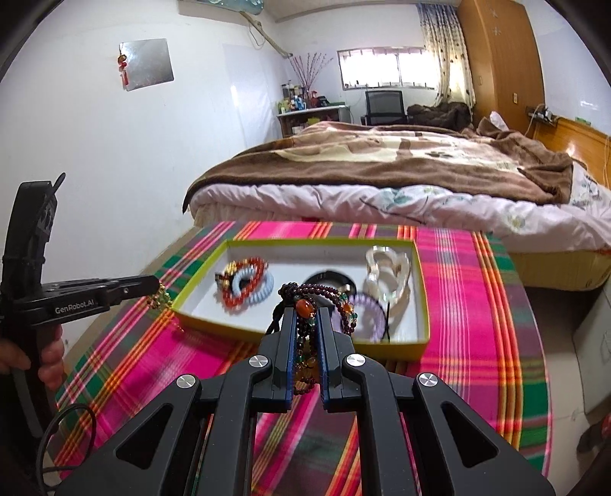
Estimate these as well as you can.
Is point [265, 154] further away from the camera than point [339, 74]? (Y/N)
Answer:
N.
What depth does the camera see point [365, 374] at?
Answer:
~6.9 centimetres.
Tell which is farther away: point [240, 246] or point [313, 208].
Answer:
Point [313, 208].
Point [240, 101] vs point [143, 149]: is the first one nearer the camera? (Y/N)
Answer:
N.
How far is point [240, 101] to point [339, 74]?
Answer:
~129.8 centimetres.
